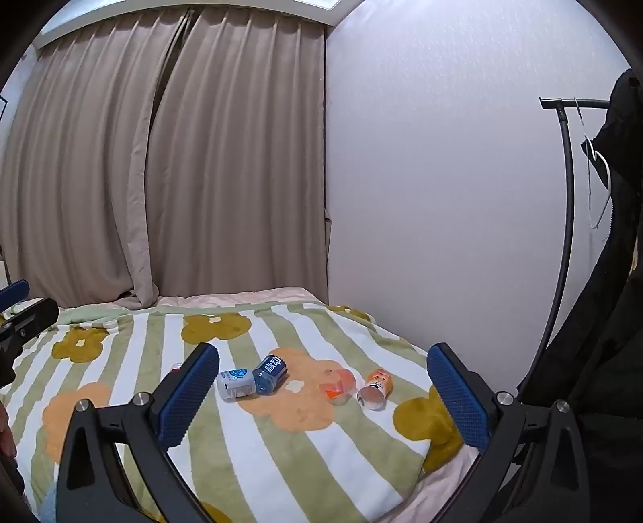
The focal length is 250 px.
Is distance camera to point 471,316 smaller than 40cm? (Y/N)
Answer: N
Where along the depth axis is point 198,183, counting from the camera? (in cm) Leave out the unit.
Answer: 109.3
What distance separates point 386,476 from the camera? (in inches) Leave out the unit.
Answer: 11.2
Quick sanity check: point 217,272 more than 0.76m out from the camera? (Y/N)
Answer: Y
